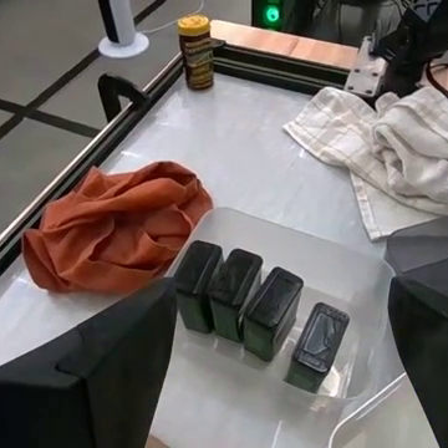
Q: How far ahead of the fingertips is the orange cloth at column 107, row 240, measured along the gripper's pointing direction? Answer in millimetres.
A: 309 millimetres along the approach axis.
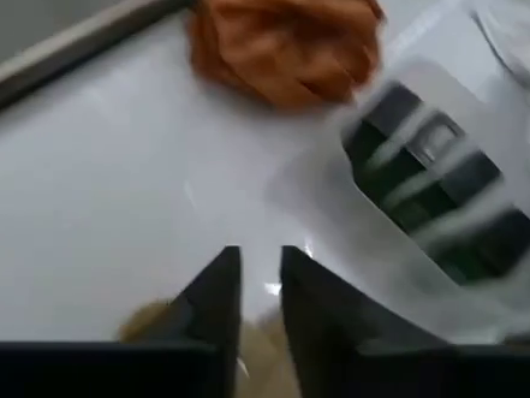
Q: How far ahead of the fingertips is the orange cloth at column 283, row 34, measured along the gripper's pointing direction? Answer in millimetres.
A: 291 millimetres along the approach axis.
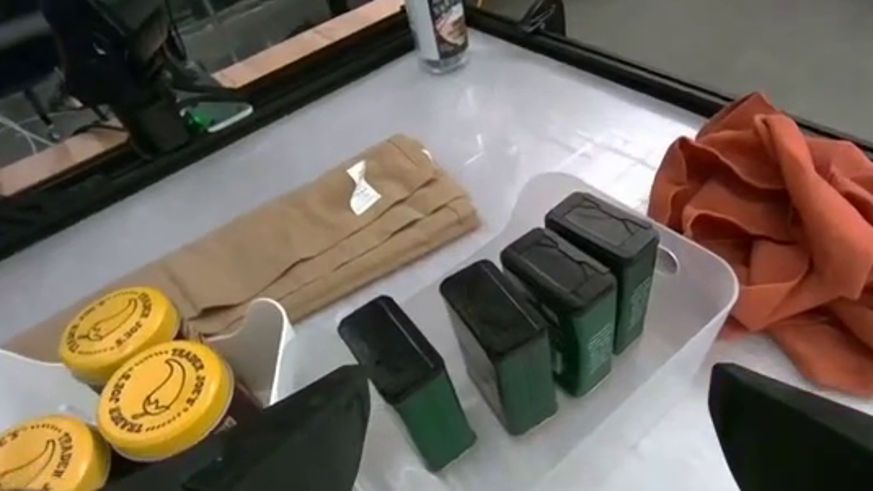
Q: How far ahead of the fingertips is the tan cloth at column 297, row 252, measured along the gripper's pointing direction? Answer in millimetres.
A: 306 millimetres along the approach axis.
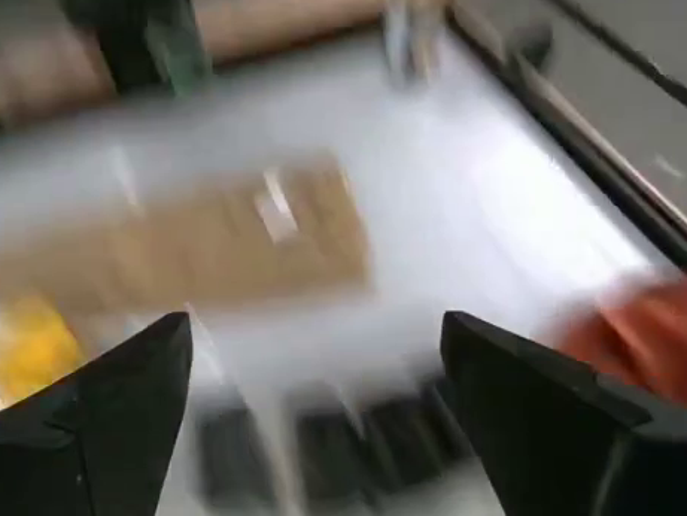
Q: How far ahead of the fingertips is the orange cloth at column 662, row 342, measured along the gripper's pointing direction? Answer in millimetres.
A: 156 millimetres along the approach axis.
